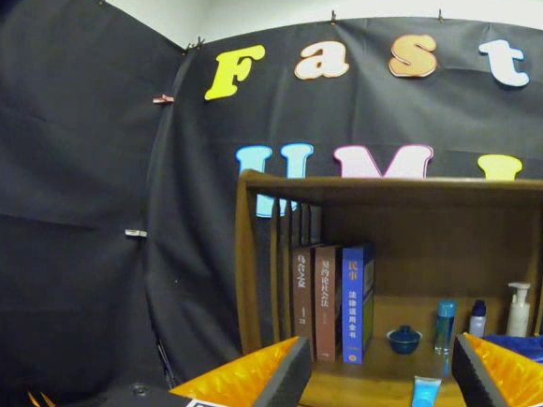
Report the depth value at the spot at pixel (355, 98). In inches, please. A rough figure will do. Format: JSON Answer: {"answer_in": 42}
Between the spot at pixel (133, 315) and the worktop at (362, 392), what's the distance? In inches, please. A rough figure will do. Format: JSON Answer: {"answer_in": 46}
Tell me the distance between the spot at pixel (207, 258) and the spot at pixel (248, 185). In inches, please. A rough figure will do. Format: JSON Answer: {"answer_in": 36}
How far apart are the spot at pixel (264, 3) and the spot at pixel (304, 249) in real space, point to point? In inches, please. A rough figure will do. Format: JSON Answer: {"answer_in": 84}
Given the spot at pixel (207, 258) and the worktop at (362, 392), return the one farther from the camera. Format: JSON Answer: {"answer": "spot at pixel (207, 258)"}
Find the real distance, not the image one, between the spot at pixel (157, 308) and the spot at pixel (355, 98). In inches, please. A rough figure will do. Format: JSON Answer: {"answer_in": 52}
